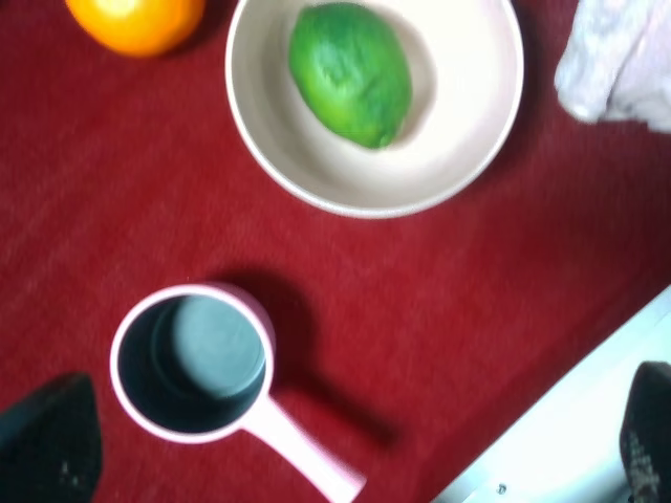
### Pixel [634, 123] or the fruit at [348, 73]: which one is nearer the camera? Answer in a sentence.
Between pixel [634, 123] and the fruit at [348, 73], the lens is nearest to the fruit at [348, 73].

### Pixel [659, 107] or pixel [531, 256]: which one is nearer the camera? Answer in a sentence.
Between pixel [659, 107] and pixel [531, 256], the lens is nearest to pixel [659, 107].

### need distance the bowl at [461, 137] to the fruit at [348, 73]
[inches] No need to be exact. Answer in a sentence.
The distance from the bowl at [461, 137] to the fruit at [348, 73] is 3 in.

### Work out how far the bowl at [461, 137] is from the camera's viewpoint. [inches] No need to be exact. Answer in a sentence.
The bowl at [461, 137] sits 15 in from the camera.

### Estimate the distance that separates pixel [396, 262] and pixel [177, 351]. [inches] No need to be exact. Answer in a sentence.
From pixel [396, 262] to pixel [177, 351] it is 6 in.

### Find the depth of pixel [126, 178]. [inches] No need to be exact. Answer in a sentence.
Judging by eye, pixel [126, 178] is 16 in from the camera.

